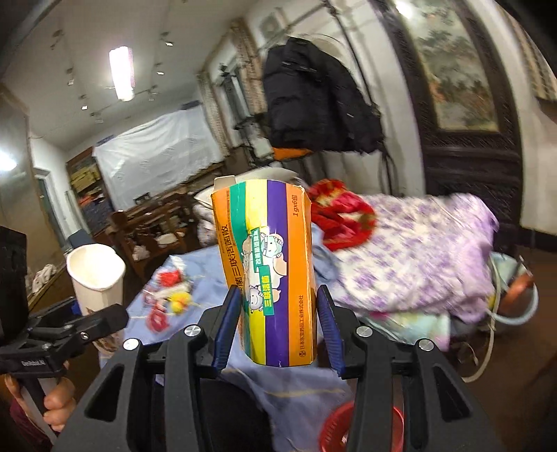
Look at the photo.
Any idea how far the surface at (377,116) is from the surface at (223,356)? In cm, please. Roughly is fine. 127
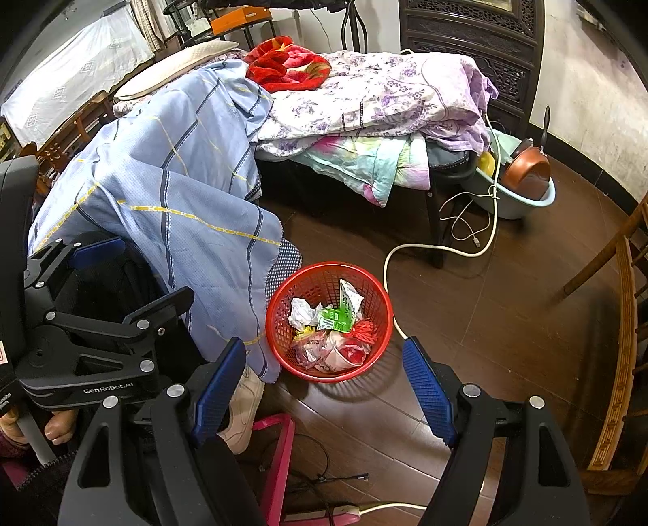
Any idea how far the surface at (263,112) is from the surface at (243,384)? In cm, please. Roughly is fine. 61
